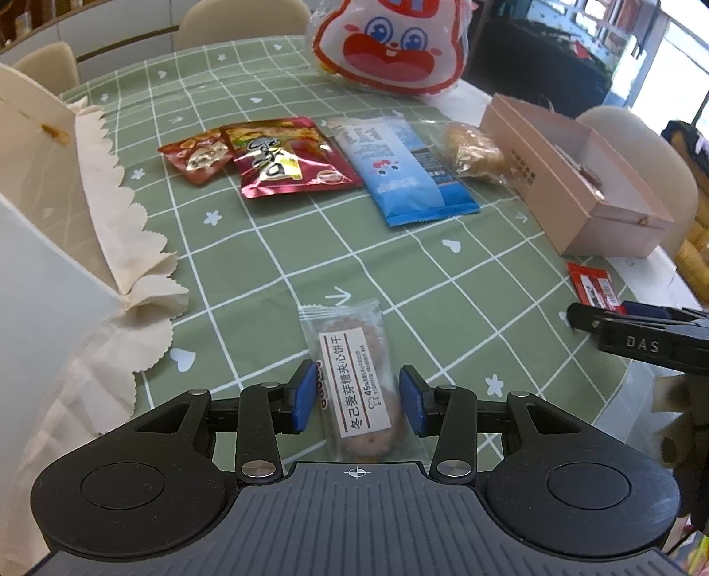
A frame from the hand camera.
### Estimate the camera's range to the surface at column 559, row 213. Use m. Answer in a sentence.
By my estimate, the surface at column 559, row 213 is 0.256 m from the camera.

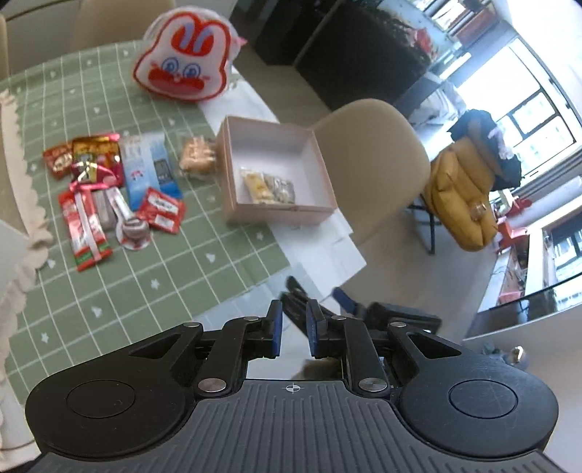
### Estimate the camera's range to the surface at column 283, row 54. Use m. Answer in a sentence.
By my estimate, the surface at column 283, row 54 is 2.100 m from the camera.

